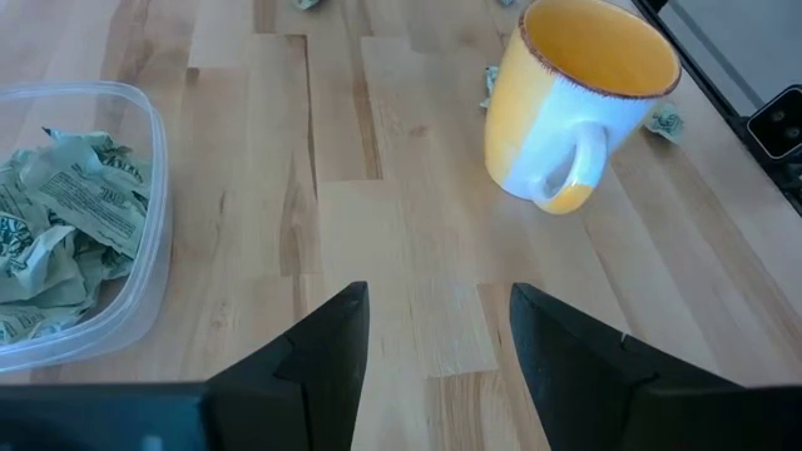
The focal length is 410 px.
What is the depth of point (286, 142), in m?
0.273
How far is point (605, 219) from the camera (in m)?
0.280
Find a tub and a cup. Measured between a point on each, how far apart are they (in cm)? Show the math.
Tub: pixel (75, 238), depth ~ 18.4 cm
Cup: pixel (577, 102), depth ~ 19.1 cm
Offset in the image plane ~ 24.1 cm
Depth offset = 19.1 - 18.4 = 0.7 cm
Distance = sqrt(offset in the image plane**2 + depth offset**2) = sqrt(24.1**2 + 0.7**2) = 24.1 cm
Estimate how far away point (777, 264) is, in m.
0.282
